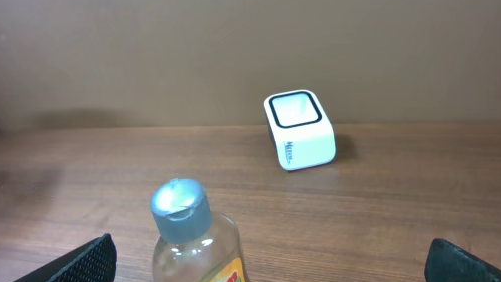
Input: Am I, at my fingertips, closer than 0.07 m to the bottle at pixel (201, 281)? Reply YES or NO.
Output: NO
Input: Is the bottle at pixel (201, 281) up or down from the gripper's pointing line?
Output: down
